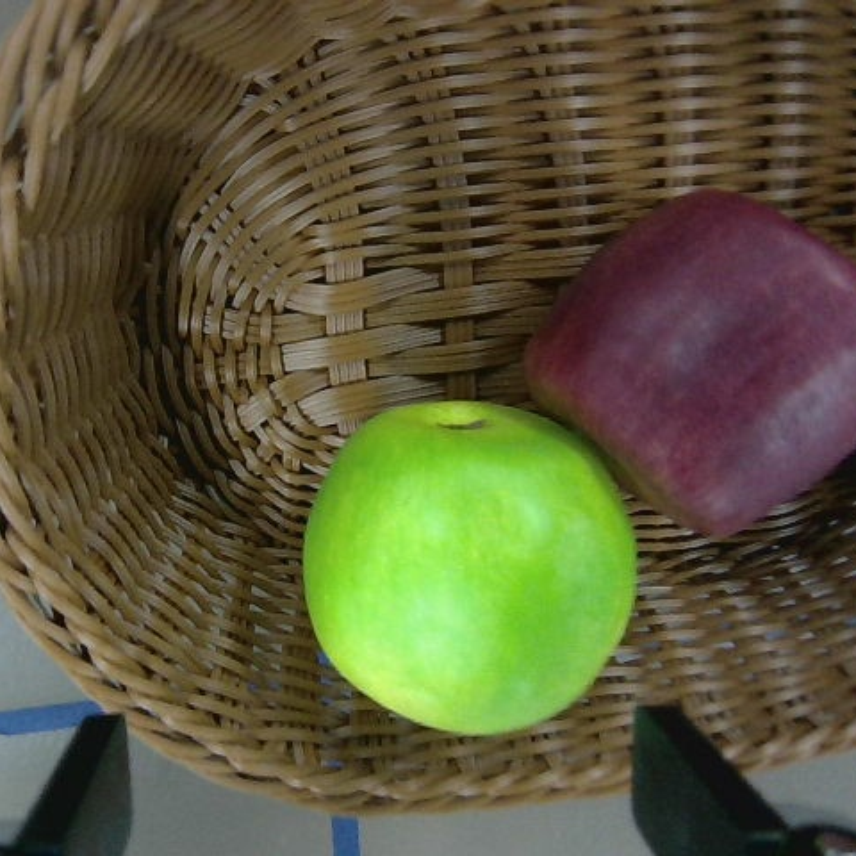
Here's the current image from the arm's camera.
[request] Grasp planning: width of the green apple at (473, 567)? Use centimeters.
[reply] 8 cm
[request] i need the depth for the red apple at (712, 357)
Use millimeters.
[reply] 177 mm
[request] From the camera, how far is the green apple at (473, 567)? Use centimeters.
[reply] 18 cm
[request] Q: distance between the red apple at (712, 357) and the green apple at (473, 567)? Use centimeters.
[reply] 7 cm
